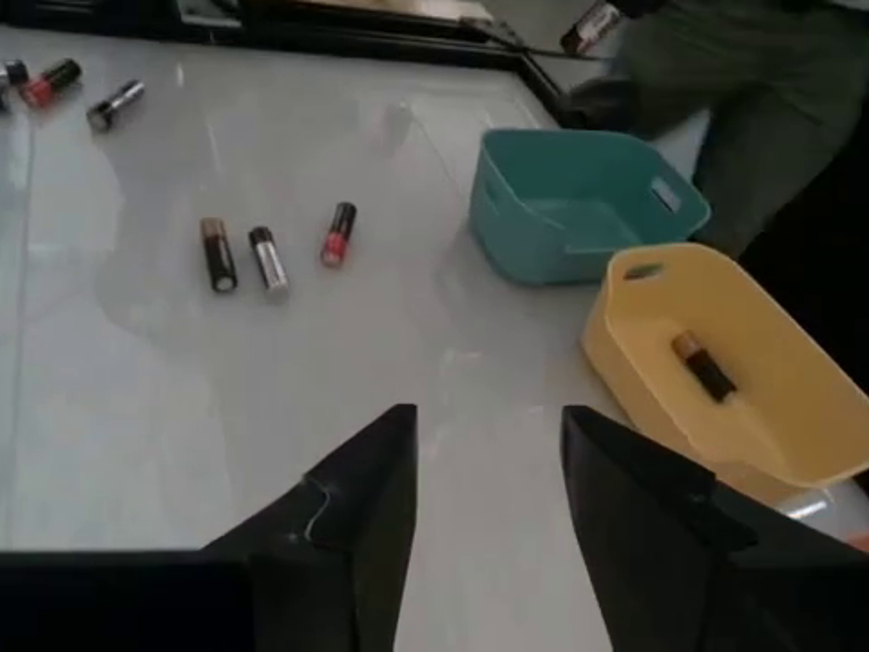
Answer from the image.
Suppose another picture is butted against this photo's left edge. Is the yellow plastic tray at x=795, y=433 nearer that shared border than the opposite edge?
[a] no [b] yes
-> [a] no
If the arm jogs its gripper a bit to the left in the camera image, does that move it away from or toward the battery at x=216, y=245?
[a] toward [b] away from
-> [a] toward
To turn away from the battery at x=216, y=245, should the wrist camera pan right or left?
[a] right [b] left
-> [a] right
